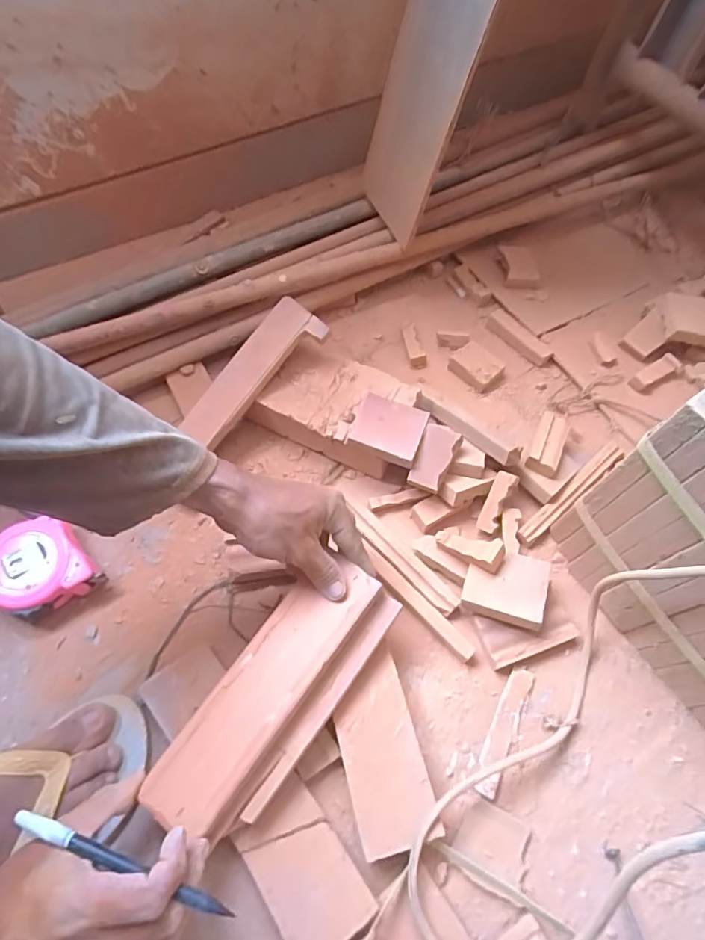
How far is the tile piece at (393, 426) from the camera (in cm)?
53.1
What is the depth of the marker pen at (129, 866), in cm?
33.5
